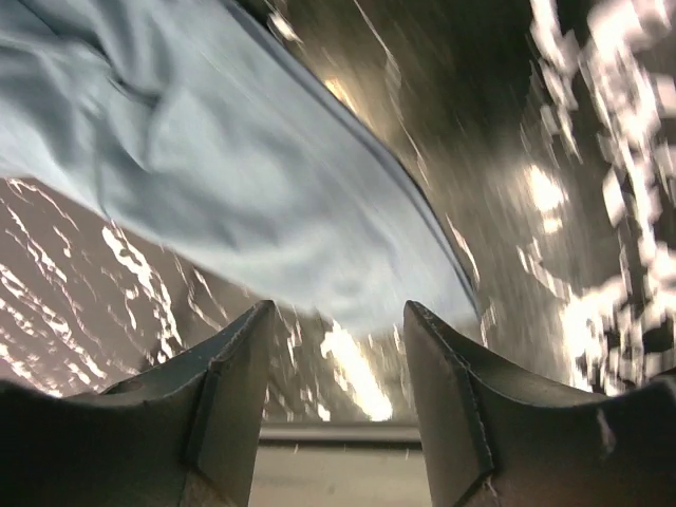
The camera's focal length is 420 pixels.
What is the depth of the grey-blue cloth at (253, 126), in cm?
20.6
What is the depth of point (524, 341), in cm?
23.2
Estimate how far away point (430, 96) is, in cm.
17.6
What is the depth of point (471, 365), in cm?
8.8
